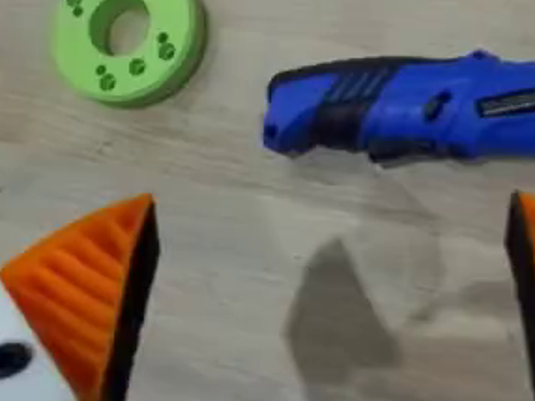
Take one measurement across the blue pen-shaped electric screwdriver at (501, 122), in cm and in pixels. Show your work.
True size ≈ 4.6 cm
Opposite edges: (500, 60), (502, 156)
Size in pixels = √((502 − 500)² + (156 − 60)²) = 96 px
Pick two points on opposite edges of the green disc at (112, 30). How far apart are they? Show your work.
True size ≈ 9.0 cm
Opposite edges: (53, 30), (204, 30)
Size in pixels = 204 − 53 = 151 px
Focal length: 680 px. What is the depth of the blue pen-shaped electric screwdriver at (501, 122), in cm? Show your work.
Depth = focal length × true size / size in pixels = 680 × 4.6 / 96 = 32.6 cm
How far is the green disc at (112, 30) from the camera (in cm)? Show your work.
Depth = focal length × true size / size in pixels = 680 × 9.0 / 151 = 40.5 cm
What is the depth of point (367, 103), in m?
0.34
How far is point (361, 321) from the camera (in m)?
0.36
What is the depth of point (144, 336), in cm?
37.5
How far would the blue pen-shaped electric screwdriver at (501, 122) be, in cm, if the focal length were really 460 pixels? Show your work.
Depth = focal length × true size / size in pixels = 460 × 4.6 / 96 = 22.0 cm
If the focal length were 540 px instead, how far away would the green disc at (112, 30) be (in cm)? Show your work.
Depth = focal length × true size / size in pixels = 540 × 9.0 / 151 = 32.2 cm
